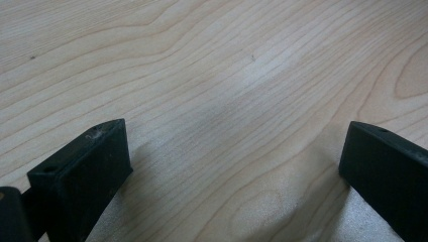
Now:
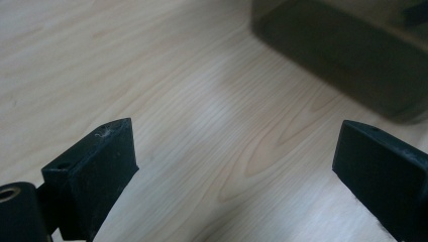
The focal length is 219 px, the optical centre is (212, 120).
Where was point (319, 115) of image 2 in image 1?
out of view
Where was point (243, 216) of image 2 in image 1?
hidden
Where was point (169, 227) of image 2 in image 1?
[284, 149]
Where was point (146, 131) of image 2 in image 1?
[243, 25]
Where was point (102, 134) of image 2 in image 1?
on the gripper
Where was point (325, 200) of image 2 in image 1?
out of view
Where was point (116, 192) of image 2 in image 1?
on the gripper
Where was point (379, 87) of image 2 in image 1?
out of view
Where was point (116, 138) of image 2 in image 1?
on the gripper
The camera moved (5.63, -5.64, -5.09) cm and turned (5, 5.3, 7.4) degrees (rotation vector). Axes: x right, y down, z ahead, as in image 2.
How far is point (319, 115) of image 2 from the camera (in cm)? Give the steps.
Match in image 1: out of view, so can't triangulate
Depth by eye ~ 19.9 cm
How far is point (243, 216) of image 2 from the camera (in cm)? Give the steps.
Match in image 1: hidden, so can't triangulate
Depth by eye ~ 15.7 cm
